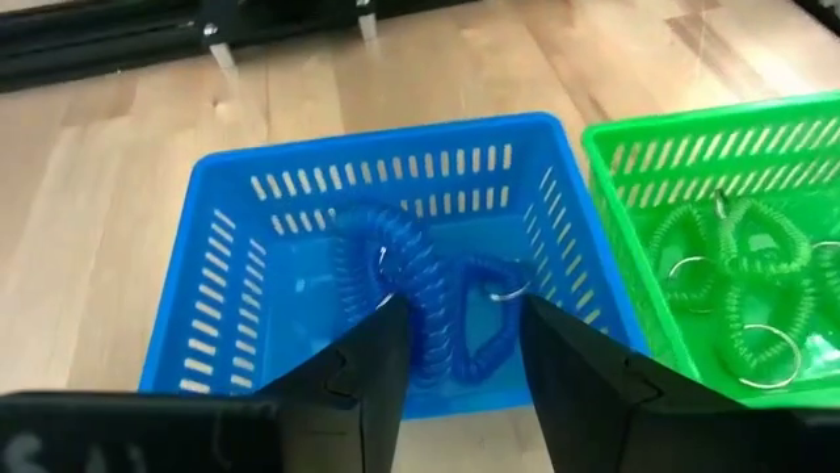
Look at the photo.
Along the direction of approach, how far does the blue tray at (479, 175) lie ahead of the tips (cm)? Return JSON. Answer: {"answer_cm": 9.6}
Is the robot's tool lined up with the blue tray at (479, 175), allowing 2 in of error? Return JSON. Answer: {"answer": true}
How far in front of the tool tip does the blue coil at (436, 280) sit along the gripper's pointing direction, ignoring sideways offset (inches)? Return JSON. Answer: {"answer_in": 0.5}
